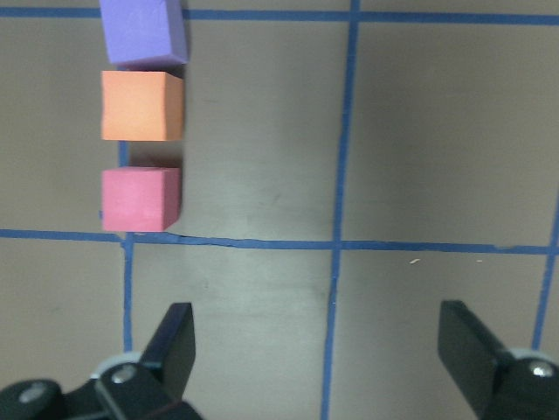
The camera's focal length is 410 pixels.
left or right the orange block @ (142, 101): Left.
tool-frame up/down offset to the purple block @ (144, 30): Up: 15.0 centimeters.
L/R offset to the purple block @ (144, 30): Left: 14.1 centimeters.
